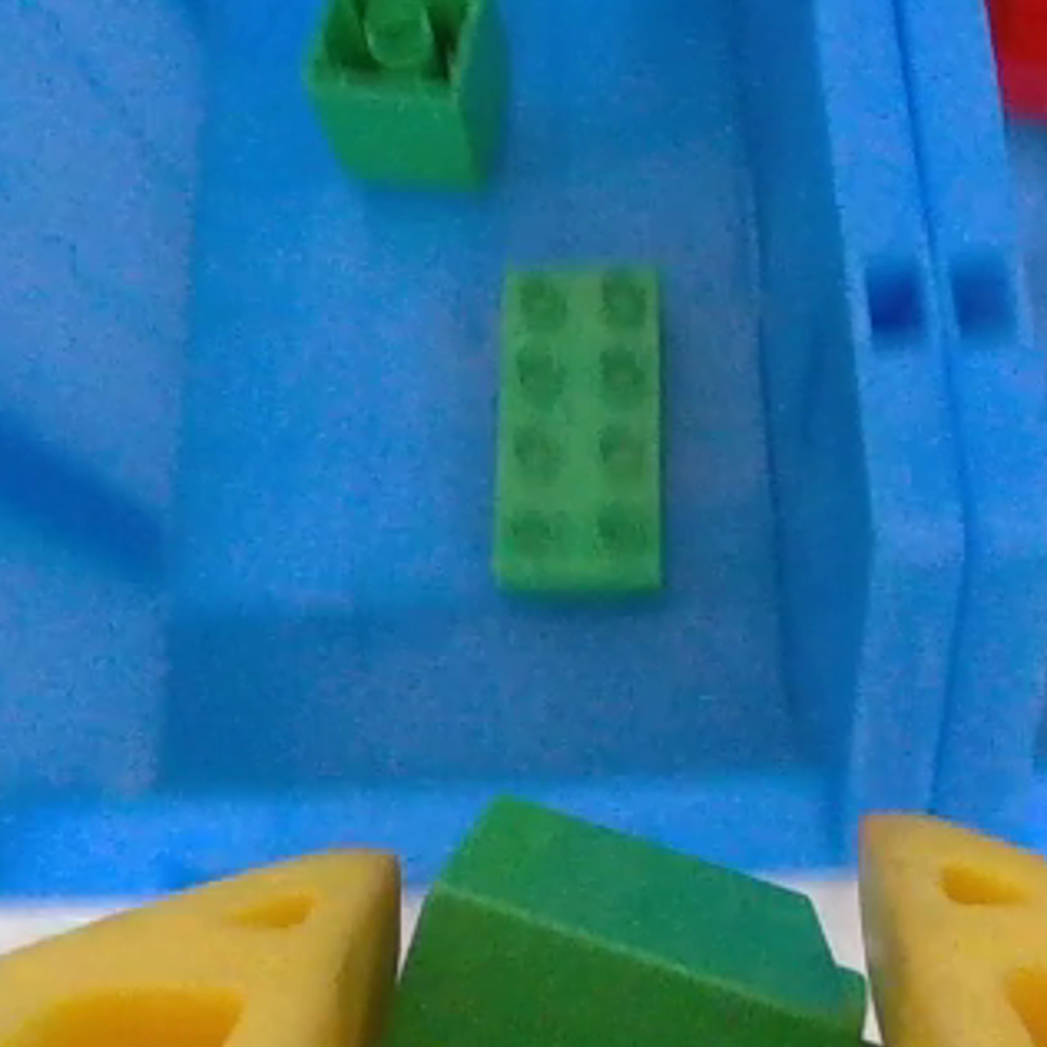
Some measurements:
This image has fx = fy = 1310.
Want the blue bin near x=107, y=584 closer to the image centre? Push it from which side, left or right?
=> left
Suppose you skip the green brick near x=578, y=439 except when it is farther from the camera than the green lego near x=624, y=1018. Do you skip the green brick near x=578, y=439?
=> no
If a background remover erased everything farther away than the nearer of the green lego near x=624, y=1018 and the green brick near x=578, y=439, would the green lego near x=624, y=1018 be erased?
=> no
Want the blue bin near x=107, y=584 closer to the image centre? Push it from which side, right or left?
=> left
